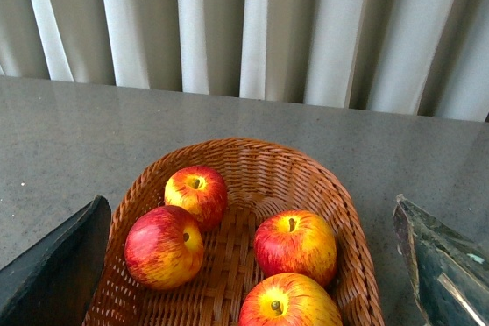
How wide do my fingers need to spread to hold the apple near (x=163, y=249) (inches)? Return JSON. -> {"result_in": 2.7}
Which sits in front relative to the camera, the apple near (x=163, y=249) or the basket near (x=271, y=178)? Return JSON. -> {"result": "apple"}
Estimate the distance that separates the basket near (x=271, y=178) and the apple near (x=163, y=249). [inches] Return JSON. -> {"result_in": 7.7}
